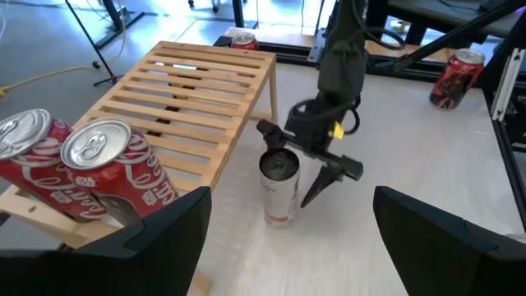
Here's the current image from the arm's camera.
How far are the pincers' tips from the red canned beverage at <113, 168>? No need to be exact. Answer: Roughly 0.16 metres
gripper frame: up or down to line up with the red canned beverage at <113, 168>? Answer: Down
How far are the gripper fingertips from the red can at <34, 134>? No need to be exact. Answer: Roughly 0.23 metres
